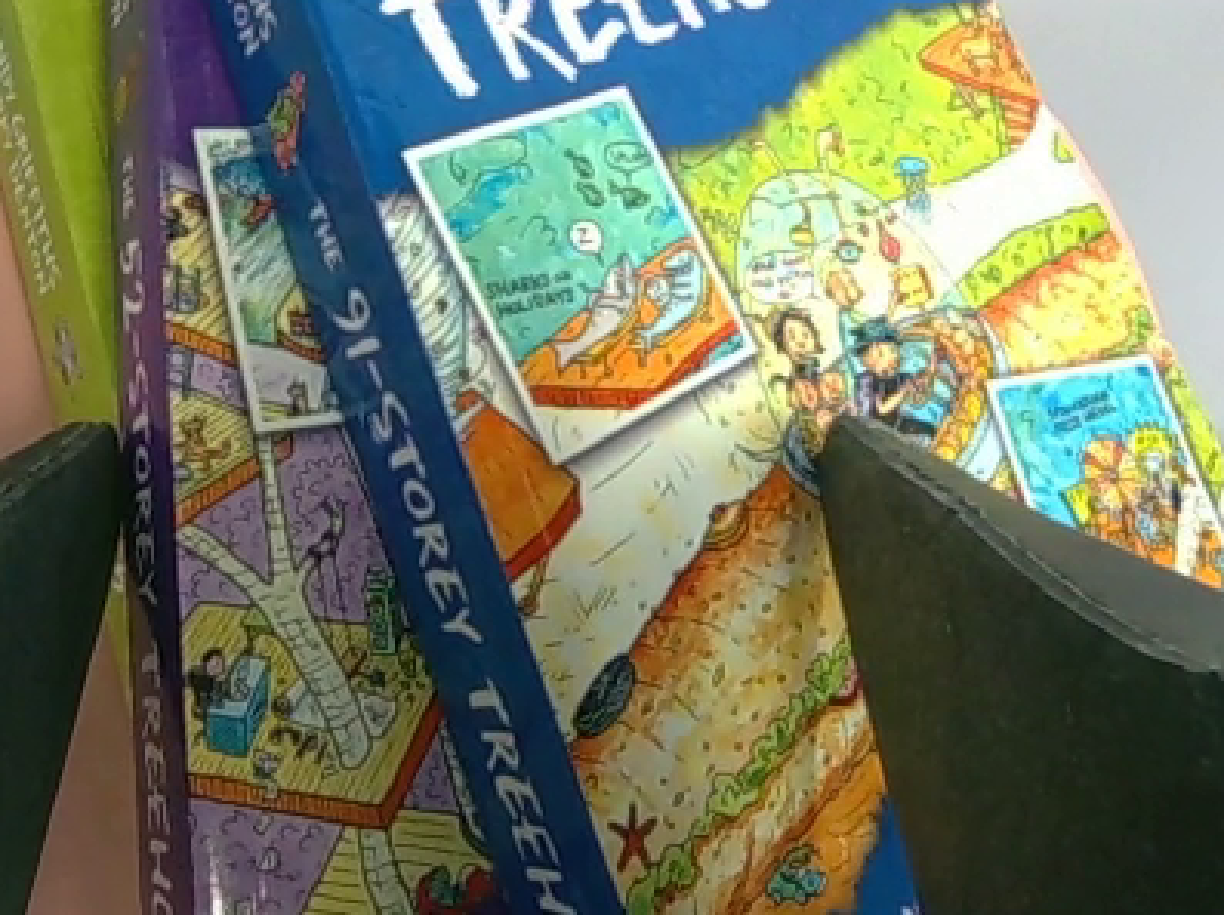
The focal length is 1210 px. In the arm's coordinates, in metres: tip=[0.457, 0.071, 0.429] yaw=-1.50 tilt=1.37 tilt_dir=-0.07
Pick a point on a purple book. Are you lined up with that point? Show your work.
Purple book: pixel (309, 839)
Going straight down, the gripper lands at: (467, 449)
Offset right in the picture ≈ -0.016 m
Offset up in the picture ≈ -0.045 m
Picture right, in the arm's axes = (cos(yaw), sin(yaw)) = (cos(-1.50), sin(-1.50)) = (0.071, -0.997)
Picture up, in the arm's axes = (-sin(yaw), cos(yaw)) = (0.997, 0.071)
Move = offset right * picture right + offset up * picture up = -0.016 * (0.071, -0.997) + (-0.045) * (0.997, 0.071) = (-0.046, 0.013) m
New position = tip + move = (0.457, 0.071) + (-0.046, 0.013) = (0.411, 0.084) m
Length of the move = sqrt((-0.046)^2 + 0.013^2) = 0.048 m
Lined up (within 0.02 m)? 0.048 >= 0.02, so no
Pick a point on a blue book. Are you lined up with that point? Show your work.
Blue book: pixel (667, 161)
Going straight down, the gripper lands at: (467, 449)
Offset right in the picture ≈ 0.013 m
Offset up in the picture ≈ 0.032 m
Picture right, in the arm's axes = (cos(yaw), sin(yaw)) = (cos(-1.50), sin(-1.50)) = (0.071, -0.997)
Picture up, in the arm's axes = (-sin(yaw), cos(yaw)) = (0.997, 0.071)
Move = offset right * picture right + offset up * picture up = 0.013 * (0.071, -0.997) + 0.032 * (0.997, 0.071) = (0.033, -0.011) m
New position = tip + move = (0.457, 0.071) + (0.033, -0.011) = (0.490, 0.060) m
Length of the move = sqrt(0.033^2 + (-0.011)^2) = 0.035 m
Lined up (within 0.02 m)? 0.035 >= 0.02, so no
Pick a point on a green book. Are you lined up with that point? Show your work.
Green book: pixel (35, 32)
Going straight down, the gripper lands at: (467, 449)
Offset right in the picture ≈ -0.055 m
Offset up in the picture ≈ 0.055 m
Picture right, in the arm's axes = (cos(yaw), sin(yaw)) = (cos(-1.50), sin(-1.50)) = (0.071, -0.997)
Picture up, in the arm's axes = (-sin(yaw), cos(yaw)) = (0.997, 0.071)
Move = offset right * picture right + offset up * picture up = -0.055 * (0.071, -0.997) + 0.055 * (0.997, 0.071) = (0.051, 0.059) m
New position = tip + move = (0.457, 0.071) + (0.051, 0.059) = (0.508, 0.130) m
Length of the move = sqrt(0.051^2 + 0.059^2) = 0.078 m
Lined up (within 0.02 m)? 0.078 >= 0.02, so no
